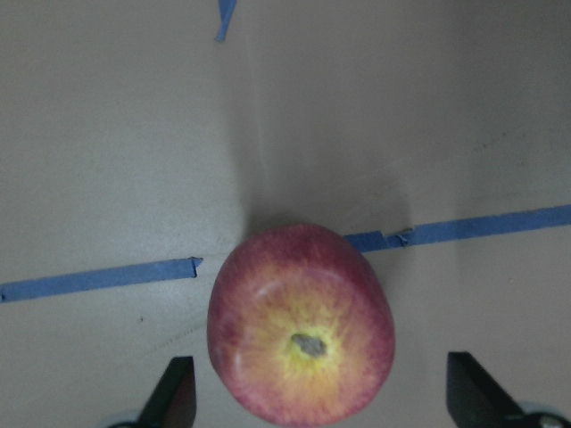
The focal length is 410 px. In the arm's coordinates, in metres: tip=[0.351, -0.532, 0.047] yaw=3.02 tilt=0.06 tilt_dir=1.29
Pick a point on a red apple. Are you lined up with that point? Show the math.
Red apple: pixel (300, 329)
Going straight down, the gripper lands at: (317, 363)
Error right in the picture ≈ -0.007 m
Error up in the picture ≈ 0.022 m
Picture right, in the arm's axes = (cos(yaw), sin(yaw)) = (cos(3.02), sin(3.02)) = (-0.993, 0.121)
Picture up, in the arm's axes = (-sin(yaw), cos(yaw)) = (-0.121, -0.993)
Move = error right × picture right + error up × picture up = -0.007 × (-0.993, 0.121) + 0.022 × (-0.121, -0.993) = (0.004, -0.023) m
Target = tip + move = (0.351, -0.532) + (0.004, -0.023) = (0.355, -0.555) m
Distance to move = √(0.004² + (-0.023)²) = 0.023 m
Lined up (within 0.02 m)? 0.023 ≥ 0.02, so no
